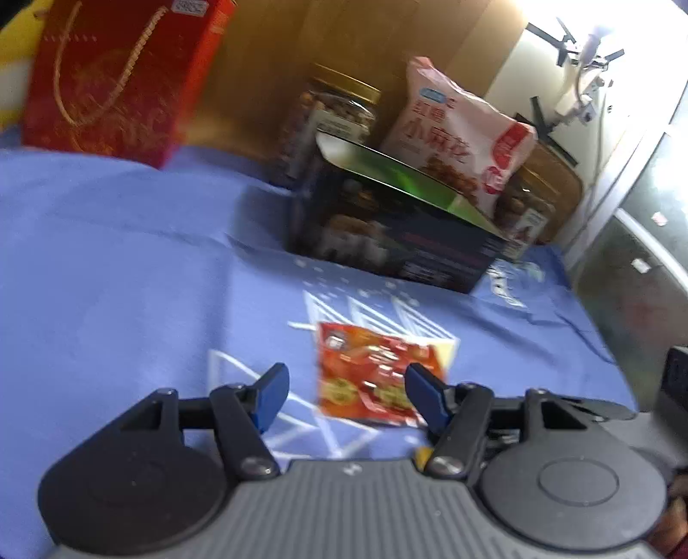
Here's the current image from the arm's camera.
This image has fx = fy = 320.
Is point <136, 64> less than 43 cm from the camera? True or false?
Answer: true
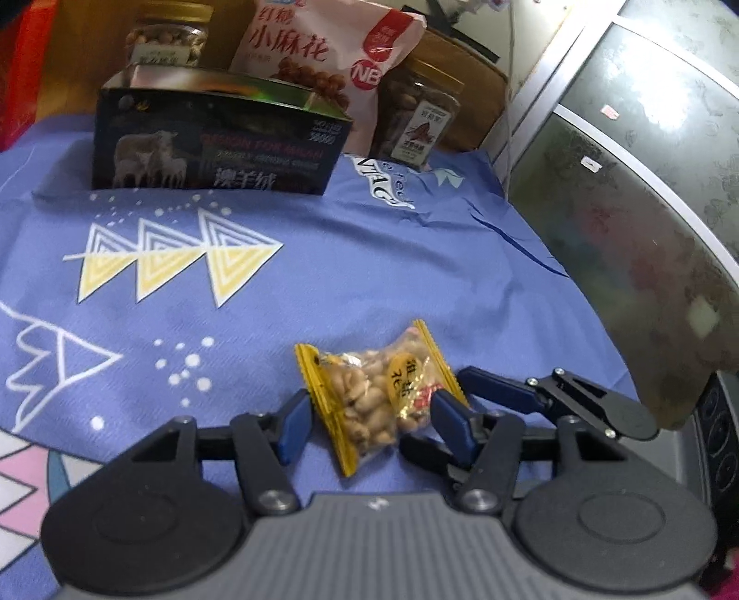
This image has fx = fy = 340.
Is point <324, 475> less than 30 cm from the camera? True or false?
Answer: true
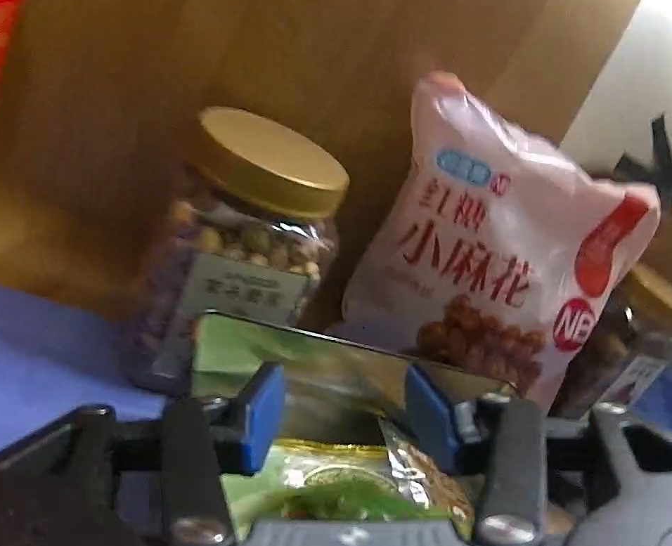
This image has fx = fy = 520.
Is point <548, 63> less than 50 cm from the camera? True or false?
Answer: true
